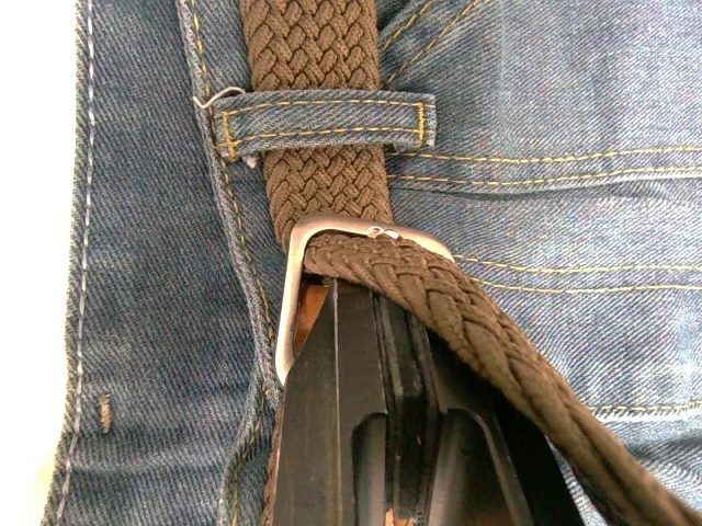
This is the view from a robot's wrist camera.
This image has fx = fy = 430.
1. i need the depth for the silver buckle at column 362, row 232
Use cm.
9.5
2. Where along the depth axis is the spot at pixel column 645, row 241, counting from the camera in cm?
12.4
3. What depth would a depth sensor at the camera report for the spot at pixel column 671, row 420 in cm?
12.0
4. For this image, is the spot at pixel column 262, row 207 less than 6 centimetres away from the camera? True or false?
false
